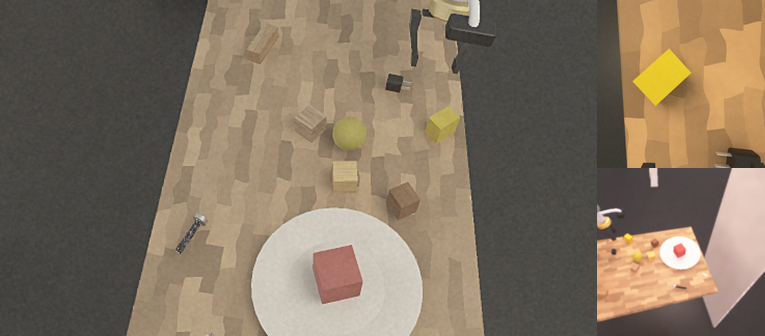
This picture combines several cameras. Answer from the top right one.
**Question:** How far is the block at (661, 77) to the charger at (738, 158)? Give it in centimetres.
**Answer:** It comes to 11.2 cm.

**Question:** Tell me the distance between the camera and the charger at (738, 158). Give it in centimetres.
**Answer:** 19.6 cm or so.

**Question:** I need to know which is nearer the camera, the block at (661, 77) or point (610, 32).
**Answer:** the block at (661, 77)

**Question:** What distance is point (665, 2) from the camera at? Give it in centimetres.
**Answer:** The depth is 21.8 cm.

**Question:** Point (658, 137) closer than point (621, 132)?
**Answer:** Yes.

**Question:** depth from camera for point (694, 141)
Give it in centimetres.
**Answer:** Maybe 22.0 cm.

